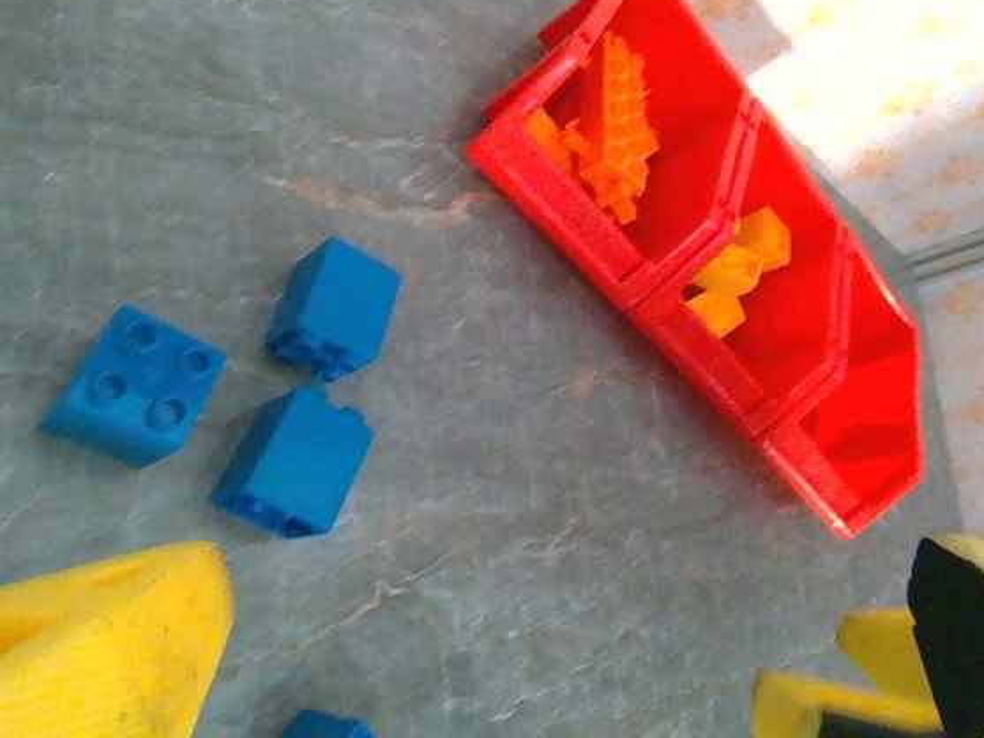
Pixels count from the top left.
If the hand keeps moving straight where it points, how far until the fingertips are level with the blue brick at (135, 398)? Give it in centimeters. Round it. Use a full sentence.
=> In the gripper's forward direction, the gap from the tips to the blue brick at (135, 398) measures 9 centimeters.
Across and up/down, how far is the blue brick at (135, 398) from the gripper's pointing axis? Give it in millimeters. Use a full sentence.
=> The sideways and vertical offset from the gripper's axis to the blue brick at (135, 398) is 118 millimeters left and 30 millimeters down.
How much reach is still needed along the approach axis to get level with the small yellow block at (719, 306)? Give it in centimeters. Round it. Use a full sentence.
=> Ignoring sideways offset, the small yellow block at (719, 306) is ahead of the fingertips along the tool axis by 35 centimeters.
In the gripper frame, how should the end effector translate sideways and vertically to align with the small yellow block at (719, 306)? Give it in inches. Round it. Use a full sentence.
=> The in-plane displacement from the gripper axis to the small yellow block at (719, 306) amounts to 4 inches right and 5 inches down.
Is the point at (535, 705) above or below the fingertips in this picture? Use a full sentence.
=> In the picture, the point at (535, 705) is below the fingertips.
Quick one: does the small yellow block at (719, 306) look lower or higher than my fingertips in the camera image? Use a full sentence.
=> The small yellow block at (719, 306) is higher in the camera image.
